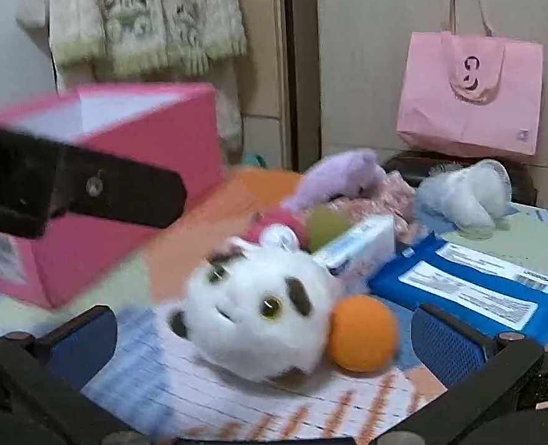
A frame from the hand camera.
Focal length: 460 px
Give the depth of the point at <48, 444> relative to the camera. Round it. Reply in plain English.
Depth: 2 inches.

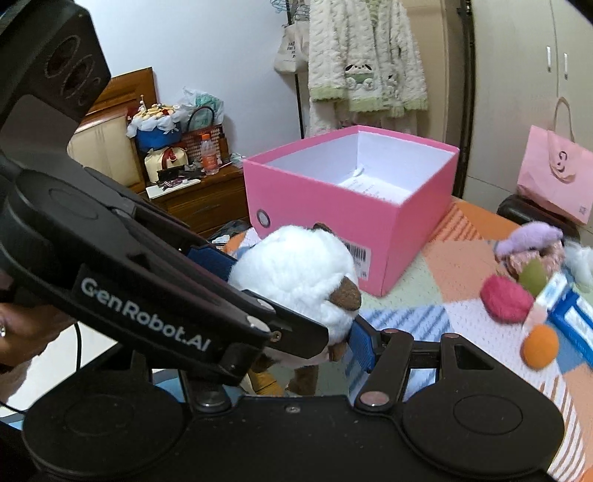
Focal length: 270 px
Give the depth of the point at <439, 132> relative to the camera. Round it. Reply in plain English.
Depth: 42 inches.

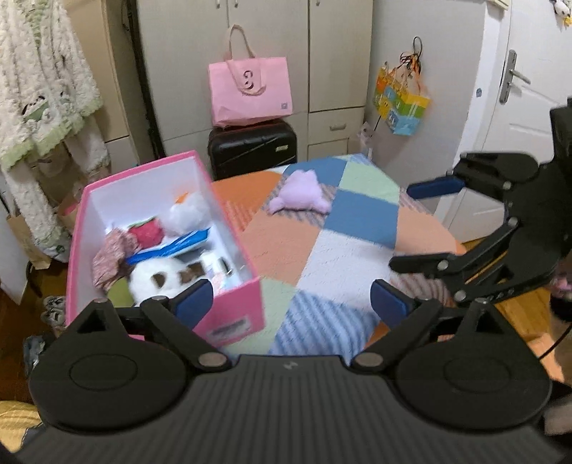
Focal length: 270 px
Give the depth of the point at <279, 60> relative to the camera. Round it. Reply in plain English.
Depth: 36 inches.

